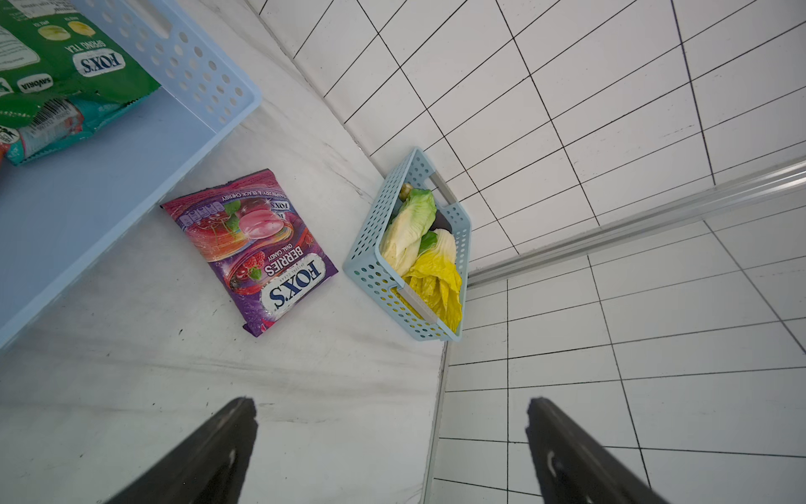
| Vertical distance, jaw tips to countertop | 24.5 centimeters. |
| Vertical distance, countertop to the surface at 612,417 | 23.6 centimeters. |
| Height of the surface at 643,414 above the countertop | 27.1 centimeters. |
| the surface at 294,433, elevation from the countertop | 0.0 centimeters. |
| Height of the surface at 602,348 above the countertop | 24.4 centimeters. |
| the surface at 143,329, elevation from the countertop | 0.0 centimeters. |
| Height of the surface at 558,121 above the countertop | 30.2 centimeters. |
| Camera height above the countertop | 31.9 centimeters. |
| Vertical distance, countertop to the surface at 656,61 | 42.7 centimeters. |
